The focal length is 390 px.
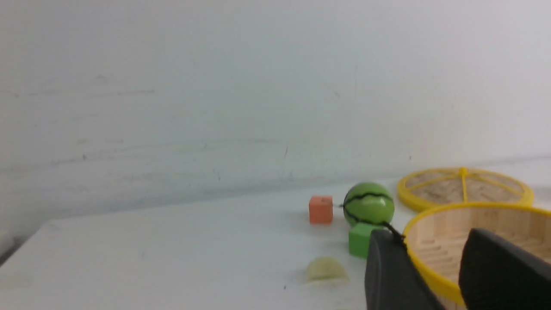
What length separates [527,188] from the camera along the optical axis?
2.253ft

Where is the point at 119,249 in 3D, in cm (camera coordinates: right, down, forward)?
(-26.6, 15.2, 65.7)

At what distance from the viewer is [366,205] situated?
1.941 feet

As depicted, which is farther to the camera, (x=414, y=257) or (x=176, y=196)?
(x=176, y=196)

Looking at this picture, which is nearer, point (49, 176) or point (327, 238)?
point (327, 238)

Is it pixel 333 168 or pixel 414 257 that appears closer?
pixel 414 257

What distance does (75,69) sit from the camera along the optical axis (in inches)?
28.19

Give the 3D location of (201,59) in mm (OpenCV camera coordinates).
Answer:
(-145, -192, 743)

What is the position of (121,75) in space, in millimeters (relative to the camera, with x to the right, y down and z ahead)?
(-293, -159, 732)

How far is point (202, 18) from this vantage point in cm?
71.7

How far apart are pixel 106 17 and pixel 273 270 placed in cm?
52.7

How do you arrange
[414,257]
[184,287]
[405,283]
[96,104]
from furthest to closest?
[96,104], [184,287], [414,257], [405,283]

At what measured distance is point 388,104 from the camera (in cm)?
81.7

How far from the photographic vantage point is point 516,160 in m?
0.885

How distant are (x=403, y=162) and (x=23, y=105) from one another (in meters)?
0.773

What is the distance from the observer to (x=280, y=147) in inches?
32.53

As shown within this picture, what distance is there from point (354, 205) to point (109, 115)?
494mm

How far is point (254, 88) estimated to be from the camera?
774 mm

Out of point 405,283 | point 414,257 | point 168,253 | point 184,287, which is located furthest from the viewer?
point 168,253

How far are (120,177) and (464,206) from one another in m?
0.635

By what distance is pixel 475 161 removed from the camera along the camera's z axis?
0.881 metres

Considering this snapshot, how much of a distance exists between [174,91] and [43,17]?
251 mm

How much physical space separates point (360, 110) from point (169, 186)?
0.433 metres
